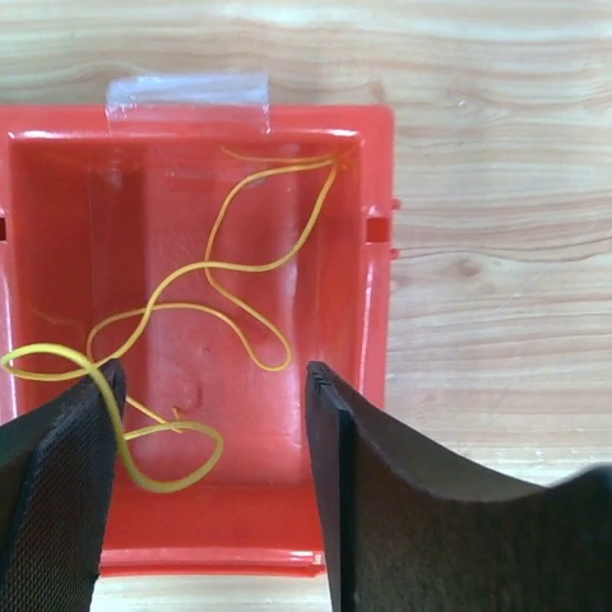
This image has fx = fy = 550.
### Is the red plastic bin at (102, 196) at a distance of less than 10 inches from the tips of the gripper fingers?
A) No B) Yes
B

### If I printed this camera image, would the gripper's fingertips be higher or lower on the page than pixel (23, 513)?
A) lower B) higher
B

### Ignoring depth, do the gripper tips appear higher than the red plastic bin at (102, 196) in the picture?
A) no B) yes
A

